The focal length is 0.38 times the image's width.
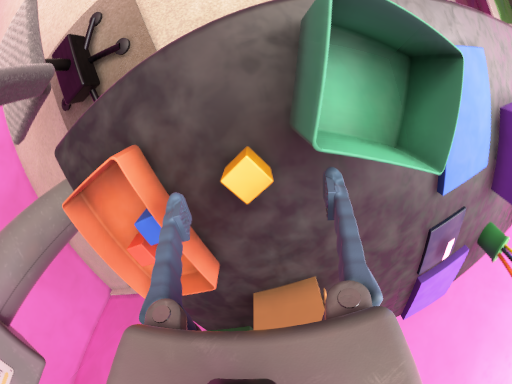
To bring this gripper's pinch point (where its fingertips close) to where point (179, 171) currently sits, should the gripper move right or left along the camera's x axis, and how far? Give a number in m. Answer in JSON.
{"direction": "left", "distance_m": 0.090}

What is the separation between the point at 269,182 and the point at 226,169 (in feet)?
0.16

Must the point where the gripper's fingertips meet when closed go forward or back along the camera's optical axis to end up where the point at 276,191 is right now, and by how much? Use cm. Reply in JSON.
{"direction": "forward", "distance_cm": 6.2}

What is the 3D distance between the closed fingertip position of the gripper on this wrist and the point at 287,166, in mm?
69

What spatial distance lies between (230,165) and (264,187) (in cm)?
4.4

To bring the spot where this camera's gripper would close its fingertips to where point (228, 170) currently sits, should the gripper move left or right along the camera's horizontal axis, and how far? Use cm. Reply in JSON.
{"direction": "left", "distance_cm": 2.5}

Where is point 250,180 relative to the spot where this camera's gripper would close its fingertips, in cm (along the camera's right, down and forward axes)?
(-0.3, -1.4, 1.3)

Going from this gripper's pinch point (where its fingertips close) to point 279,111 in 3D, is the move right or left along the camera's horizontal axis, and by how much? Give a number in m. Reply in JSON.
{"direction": "right", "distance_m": 0.027}

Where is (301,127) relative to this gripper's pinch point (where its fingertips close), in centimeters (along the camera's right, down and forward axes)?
(3.8, -5.4, -2.9)

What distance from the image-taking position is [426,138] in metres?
0.15

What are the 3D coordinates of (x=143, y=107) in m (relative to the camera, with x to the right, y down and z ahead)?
(-0.129, -0.097, 0.186)

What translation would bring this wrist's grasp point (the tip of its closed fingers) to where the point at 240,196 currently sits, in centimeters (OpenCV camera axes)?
(-1.4, 0.2, 2.1)

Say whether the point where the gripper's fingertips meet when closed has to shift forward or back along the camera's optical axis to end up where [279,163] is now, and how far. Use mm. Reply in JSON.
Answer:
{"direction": "forward", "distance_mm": 46}

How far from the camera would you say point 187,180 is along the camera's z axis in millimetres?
230

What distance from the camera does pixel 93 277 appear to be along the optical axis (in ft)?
4.94

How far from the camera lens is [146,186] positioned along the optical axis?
19.8 cm

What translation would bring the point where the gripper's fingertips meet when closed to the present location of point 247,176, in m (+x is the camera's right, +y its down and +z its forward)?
(-0.006, -0.017, 0.011)

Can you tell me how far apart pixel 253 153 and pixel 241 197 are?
0.05 meters

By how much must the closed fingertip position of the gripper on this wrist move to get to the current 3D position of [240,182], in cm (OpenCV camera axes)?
(-1.3, -1.2, 1.4)

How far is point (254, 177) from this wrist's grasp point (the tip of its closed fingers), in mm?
20
